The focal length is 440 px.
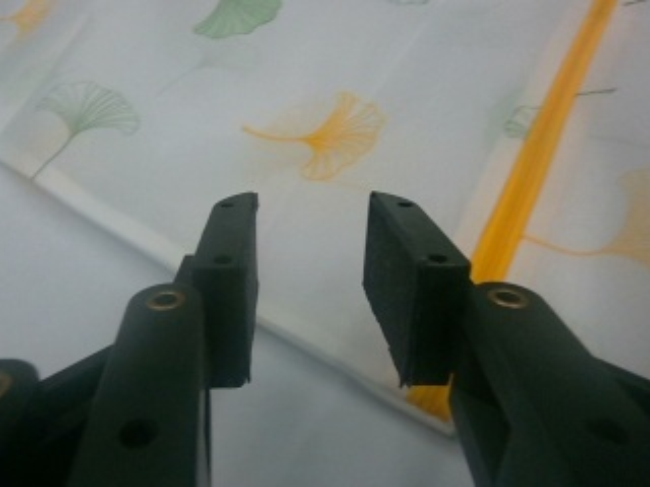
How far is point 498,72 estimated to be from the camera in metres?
0.21

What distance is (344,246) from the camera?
168mm

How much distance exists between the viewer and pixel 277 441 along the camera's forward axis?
134 mm

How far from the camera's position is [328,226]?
172mm

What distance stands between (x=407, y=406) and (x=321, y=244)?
6.5 centimetres

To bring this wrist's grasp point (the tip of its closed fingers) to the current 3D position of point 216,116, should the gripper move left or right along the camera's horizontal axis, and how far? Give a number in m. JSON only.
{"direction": "left", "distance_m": 0.046}

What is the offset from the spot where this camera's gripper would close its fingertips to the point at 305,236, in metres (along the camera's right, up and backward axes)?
(-0.002, -0.002, -0.063)

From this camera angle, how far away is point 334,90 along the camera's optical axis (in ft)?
0.68

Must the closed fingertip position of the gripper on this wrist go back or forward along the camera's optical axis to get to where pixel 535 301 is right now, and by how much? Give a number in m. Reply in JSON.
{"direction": "back", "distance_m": 0.027}

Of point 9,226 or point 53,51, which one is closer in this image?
point 9,226

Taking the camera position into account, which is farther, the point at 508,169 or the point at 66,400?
the point at 508,169

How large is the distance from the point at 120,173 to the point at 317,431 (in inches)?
5.45

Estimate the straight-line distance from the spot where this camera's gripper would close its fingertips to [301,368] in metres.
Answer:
0.06

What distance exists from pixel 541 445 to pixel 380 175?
0.448ft

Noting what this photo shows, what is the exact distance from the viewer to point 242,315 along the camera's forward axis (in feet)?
0.27

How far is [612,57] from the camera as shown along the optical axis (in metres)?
0.22

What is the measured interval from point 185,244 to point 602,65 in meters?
0.21

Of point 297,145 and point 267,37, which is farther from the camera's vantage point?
point 267,37

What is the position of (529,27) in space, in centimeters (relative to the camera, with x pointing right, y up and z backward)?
(10.2, 10.9, -23.2)

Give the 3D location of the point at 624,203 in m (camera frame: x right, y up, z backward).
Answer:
(0.111, 0.015, -0.173)

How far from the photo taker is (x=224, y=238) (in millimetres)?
89

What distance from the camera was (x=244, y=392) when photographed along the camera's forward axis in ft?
0.47

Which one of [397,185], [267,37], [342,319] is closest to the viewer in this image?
[342,319]

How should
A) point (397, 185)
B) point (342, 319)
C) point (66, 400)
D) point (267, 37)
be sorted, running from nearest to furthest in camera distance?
point (66, 400) < point (342, 319) < point (397, 185) < point (267, 37)

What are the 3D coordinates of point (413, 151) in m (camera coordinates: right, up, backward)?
(0.036, 0.038, -0.188)

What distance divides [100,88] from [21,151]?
0.168 ft

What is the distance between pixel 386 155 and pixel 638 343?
0.11 meters
